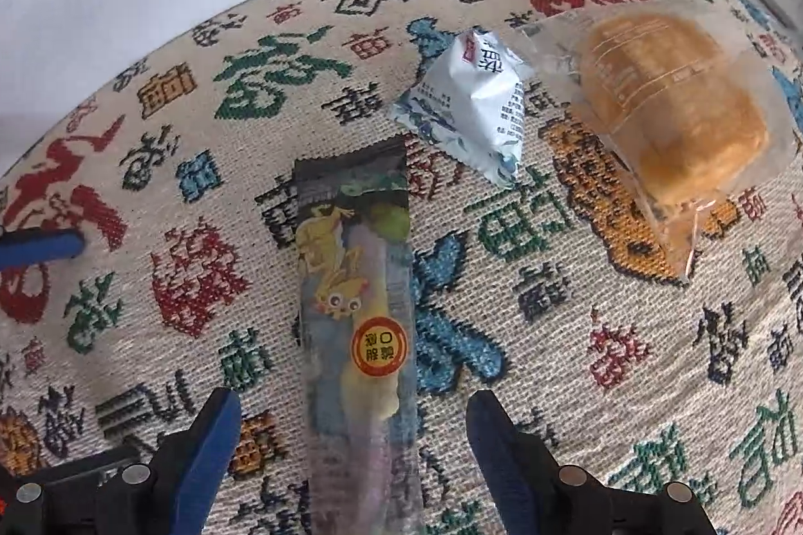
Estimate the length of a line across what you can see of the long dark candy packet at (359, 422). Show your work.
Physical size ≈ 3.7 cm
Endpoints: (308, 425), (416, 419)
Apparent size = √((416 - 308)² + (425 - 419)²) = 108 px
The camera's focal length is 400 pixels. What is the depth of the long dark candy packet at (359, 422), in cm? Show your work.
Distance = focal length · physical size / apparent size = 400 · 3.7 / 108 = 13.7 cm
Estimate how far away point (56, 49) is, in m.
0.162
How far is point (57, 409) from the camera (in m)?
0.151
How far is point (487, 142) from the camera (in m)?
0.127
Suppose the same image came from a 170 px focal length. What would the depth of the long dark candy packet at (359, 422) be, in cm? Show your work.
Distance = focal length · physical size / apparent size = 170 · 3.7 / 108 = 5.8 cm
